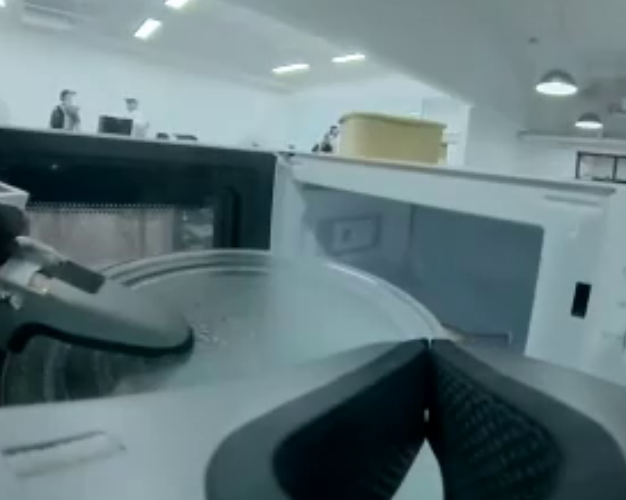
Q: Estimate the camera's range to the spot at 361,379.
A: 0.091 m.
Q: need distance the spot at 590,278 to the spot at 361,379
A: 0.181 m.
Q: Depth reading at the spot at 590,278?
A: 0.174 m.
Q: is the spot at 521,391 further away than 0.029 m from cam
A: Yes.
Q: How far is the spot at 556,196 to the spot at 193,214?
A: 0.345 m.
